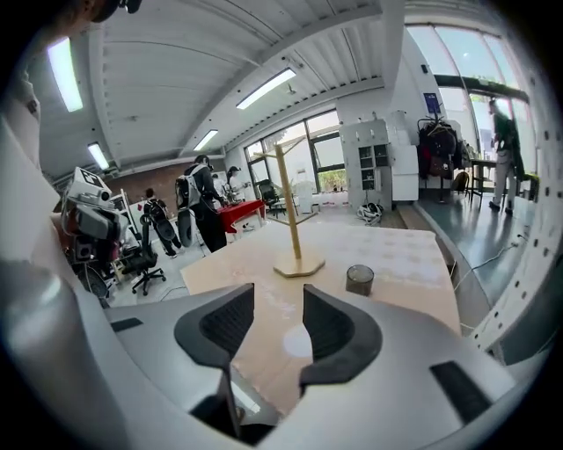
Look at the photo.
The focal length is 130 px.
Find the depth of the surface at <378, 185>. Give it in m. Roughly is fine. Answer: Somewhere near 2.1 metres.
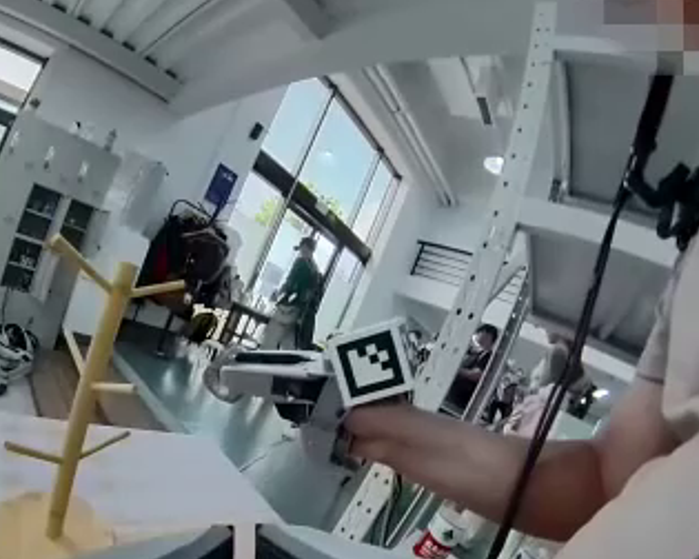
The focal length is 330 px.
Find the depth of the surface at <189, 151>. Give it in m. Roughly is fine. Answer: Somewhere near 3.2 metres.
